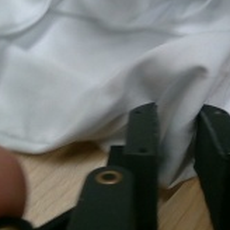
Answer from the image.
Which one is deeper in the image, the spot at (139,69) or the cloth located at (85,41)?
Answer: The cloth located at (85,41) is further.
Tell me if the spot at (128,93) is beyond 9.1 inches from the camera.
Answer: no
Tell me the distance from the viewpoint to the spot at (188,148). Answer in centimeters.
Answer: 9.4 centimeters from the camera.
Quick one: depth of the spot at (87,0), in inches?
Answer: It's 5.0 inches away.
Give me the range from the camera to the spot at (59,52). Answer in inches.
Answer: Approximately 4.7 inches.
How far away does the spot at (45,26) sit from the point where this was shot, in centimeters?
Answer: Depth: 12.6 centimeters.
